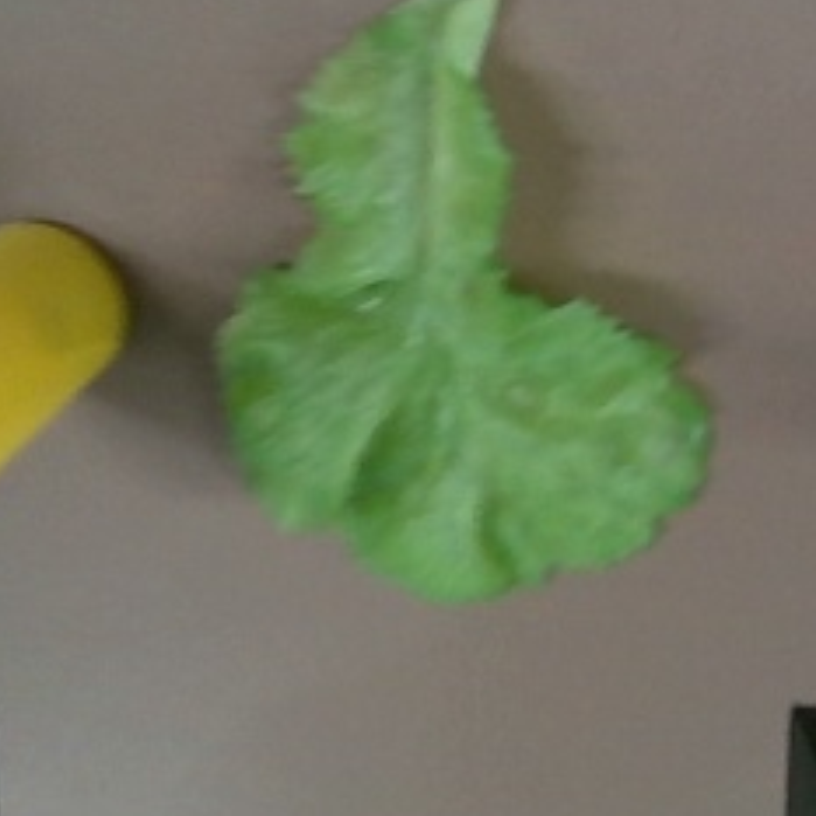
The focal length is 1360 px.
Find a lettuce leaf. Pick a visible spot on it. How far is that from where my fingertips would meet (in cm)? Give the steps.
Where the fingertips would meet: pixel (403, 736), depth ≈ 16.4 cm
Lettuce leaf: pixel (443, 369), depth ≈ 33.5 cm
Forward = object depth - fingertip depth = 33.5 - 16.4 = 17.1 cm
Right of the fingertips ≈ -0.1 cm
Down from the fingertips ≈ -2.9 cm
Total distance = sqrt(forward^2 + right^2 + down^2) = sqrt(17.1^2 + (-0.1)^2 + (-2.9)^2) = 17.3 cm
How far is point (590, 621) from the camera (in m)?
0.375
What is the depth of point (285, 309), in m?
0.338
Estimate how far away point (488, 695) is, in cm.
39.3
